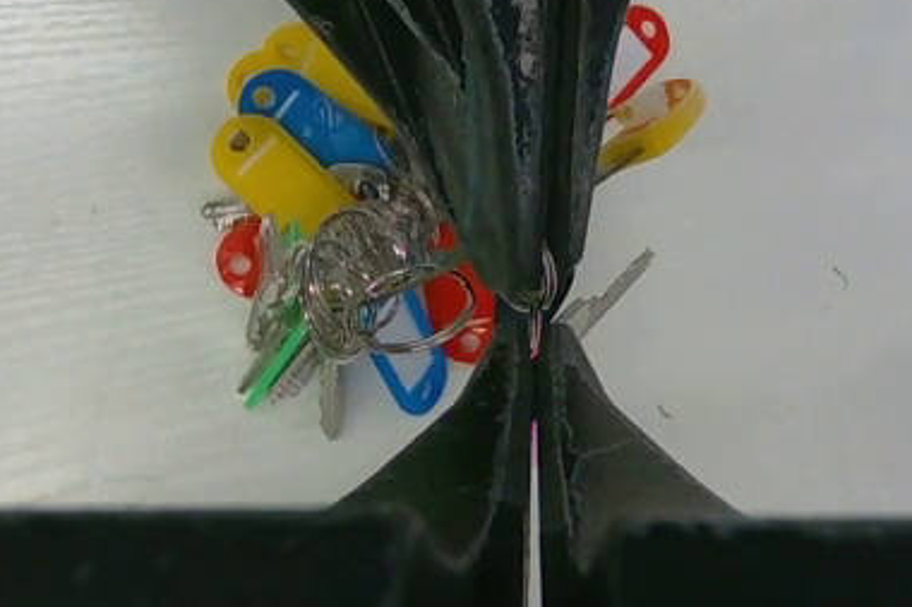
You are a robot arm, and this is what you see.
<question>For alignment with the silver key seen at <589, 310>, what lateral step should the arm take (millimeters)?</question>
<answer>right 15 millimeters</answer>
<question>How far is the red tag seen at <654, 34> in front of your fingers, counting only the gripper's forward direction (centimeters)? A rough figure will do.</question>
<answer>16 centimeters</answer>
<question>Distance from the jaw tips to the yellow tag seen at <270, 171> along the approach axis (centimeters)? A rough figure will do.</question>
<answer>9 centimeters</answer>
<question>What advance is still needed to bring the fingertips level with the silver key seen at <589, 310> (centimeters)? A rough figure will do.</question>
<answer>9 centimeters</answer>
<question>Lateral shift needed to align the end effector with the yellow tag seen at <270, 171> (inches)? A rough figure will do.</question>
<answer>left 3 inches</answer>
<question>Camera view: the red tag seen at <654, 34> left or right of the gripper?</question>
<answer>right</answer>
